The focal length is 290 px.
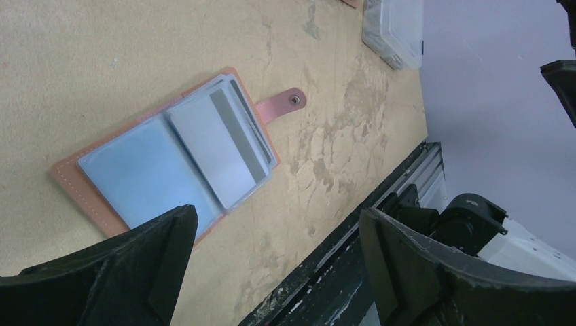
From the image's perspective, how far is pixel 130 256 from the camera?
0.09m

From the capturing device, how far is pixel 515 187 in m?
0.62

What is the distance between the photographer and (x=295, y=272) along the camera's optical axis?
1.067 feet

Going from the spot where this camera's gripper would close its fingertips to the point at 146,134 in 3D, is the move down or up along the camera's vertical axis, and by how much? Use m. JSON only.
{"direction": "up", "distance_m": 0.046}

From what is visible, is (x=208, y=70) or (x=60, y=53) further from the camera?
(x=208, y=70)

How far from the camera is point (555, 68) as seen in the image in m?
0.21

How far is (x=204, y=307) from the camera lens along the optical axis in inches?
9.51

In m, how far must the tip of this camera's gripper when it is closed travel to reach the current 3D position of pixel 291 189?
0.17

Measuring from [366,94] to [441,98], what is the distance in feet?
1.00

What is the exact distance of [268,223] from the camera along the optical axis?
29.6 cm

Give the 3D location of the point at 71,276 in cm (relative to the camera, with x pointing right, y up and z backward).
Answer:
(-4.9, -2.5, -6.4)

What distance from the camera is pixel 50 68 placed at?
0.17 m

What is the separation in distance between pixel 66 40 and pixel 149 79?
0.163 ft

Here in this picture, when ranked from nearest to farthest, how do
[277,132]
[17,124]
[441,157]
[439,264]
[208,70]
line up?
[439,264], [17,124], [208,70], [277,132], [441,157]

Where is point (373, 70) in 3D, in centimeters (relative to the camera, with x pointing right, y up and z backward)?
(13.1, 15.3, -46.7)

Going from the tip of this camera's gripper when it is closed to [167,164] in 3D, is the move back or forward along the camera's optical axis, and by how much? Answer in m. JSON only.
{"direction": "forward", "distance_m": 0.059}

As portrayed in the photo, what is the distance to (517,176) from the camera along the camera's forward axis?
24.24 inches

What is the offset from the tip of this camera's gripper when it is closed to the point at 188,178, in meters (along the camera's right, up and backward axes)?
(-0.070, 0.014, -0.070)

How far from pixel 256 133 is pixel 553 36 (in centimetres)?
57.9

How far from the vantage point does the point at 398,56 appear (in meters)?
0.47

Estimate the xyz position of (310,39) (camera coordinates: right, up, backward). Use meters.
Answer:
(0.022, 0.151, -0.348)

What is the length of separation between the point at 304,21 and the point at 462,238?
0.35m

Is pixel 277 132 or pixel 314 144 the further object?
pixel 314 144

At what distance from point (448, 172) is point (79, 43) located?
74.2cm

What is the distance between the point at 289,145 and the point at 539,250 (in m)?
0.34

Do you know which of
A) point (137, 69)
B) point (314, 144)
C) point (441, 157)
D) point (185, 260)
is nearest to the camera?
point (185, 260)

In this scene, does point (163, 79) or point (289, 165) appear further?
point (289, 165)
